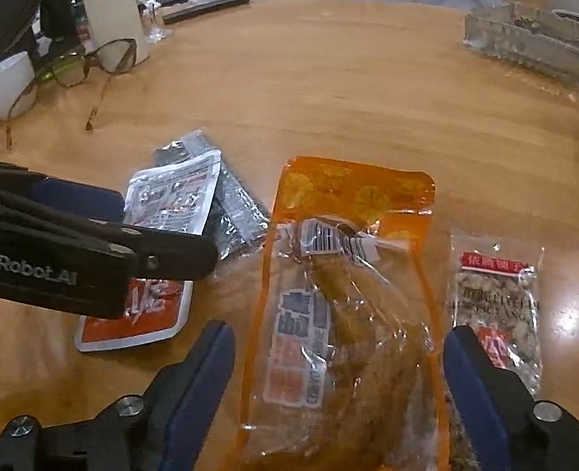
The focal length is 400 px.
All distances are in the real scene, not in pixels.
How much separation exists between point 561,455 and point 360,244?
0.406ft

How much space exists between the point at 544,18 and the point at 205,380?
1.720 feet

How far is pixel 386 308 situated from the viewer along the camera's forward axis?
14.5cm

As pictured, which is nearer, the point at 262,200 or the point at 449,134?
the point at 262,200

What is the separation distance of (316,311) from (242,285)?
1.64 inches

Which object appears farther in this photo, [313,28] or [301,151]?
[313,28]

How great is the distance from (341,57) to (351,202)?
23.6 cm

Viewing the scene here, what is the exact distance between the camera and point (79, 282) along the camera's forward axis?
0.340 ft

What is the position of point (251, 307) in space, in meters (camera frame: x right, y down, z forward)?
(-0.017, 0.031, 0.171)

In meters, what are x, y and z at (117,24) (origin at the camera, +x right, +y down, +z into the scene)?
(-0.213, -0.248, 0.395)

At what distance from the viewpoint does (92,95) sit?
1.265 feet

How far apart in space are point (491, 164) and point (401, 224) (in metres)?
0.10

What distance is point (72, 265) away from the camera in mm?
102

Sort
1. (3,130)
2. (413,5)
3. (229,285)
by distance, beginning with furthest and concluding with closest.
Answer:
(413,5)
(3,130)
(229,285)

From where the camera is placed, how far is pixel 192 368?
0.302 ft

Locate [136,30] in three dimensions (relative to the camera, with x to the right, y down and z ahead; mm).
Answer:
(-193, -247, 413)

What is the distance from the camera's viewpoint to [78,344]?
0.546 ft

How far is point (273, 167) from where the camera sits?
0.24m

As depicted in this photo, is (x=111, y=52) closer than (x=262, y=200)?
No

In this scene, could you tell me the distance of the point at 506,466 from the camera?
59 millimetres

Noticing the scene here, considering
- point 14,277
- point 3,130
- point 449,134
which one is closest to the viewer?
point 14,277

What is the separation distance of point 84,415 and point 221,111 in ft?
0.79

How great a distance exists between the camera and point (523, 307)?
141 millimetres
